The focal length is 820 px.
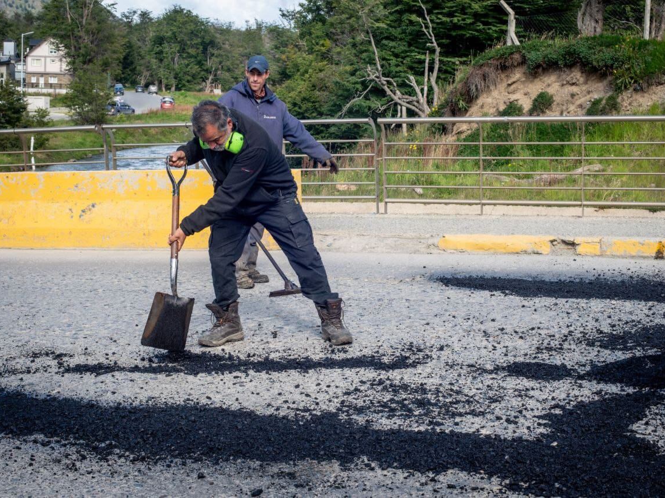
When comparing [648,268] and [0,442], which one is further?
[648,268]

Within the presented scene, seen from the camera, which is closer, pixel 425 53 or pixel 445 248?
pixel 445 248

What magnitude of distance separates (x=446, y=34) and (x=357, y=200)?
62.0 ft

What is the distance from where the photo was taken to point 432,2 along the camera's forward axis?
102ft

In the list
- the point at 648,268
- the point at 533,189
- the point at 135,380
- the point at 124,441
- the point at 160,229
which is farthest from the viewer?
the point at 533,189

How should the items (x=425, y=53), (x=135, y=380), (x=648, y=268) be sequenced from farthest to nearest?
(x=425, y=53) → (x=648, y=268) → (x=135, y=380)

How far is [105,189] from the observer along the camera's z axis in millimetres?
10596

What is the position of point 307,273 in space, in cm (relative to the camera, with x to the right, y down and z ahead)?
(-18, 18, 591)

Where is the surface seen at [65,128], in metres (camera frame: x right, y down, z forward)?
(-4.03, -1.82, 12.50)

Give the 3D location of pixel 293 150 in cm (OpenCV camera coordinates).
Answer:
(-140, -353, 2965)

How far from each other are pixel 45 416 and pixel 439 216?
8.39m

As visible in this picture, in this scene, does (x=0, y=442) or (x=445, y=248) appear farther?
(x=445, y=248)

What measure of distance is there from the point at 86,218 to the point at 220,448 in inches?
286

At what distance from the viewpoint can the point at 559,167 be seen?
16.5 meters

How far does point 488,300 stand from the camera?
7267 mm

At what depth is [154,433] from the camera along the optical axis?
422 centimetres

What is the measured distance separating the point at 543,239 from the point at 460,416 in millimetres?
5858

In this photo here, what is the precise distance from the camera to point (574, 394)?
470cm

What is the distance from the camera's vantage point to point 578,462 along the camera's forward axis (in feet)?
12.2

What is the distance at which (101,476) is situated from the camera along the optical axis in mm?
3728

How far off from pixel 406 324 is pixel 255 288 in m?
2.03

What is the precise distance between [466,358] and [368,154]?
22.7ft

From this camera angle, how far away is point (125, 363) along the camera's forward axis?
5.53 m
